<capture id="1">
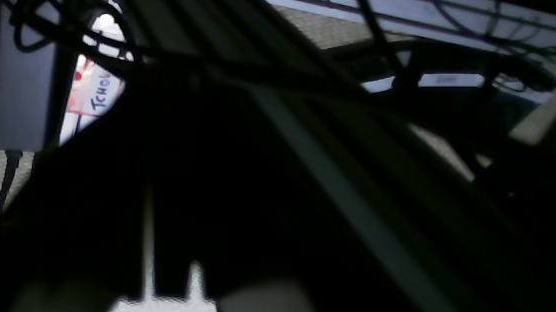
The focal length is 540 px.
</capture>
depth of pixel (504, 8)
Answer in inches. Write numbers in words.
Twenty-four inches
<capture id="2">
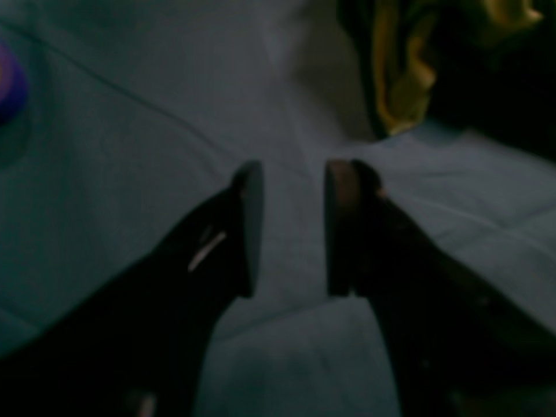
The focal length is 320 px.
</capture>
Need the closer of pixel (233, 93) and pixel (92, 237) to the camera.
Pixel (92, 237)
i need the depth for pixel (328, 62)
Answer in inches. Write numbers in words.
Nine inches
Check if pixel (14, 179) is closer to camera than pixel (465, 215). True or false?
True
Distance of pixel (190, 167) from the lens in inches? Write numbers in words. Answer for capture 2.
Eight inches
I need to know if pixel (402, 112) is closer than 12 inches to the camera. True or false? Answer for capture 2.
True
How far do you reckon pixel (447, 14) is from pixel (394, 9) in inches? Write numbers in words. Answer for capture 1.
Two inches
